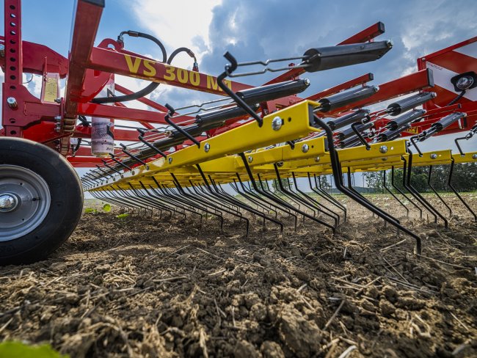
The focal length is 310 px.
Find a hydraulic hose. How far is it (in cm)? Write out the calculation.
Position in the image: (152, 83)
Edges: (98, 103), (185, 47)
Apparent size = √((185 − 98)² + (103 − 47)²) = 103 px
True size ≈ 44.9 cm
Depth = focal length × true size ÷ apparent size = 310 × 44.9 ÷ 103 = 135.1 cm
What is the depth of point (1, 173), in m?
0.892
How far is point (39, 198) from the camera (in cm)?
90.6
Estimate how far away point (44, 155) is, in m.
0.902
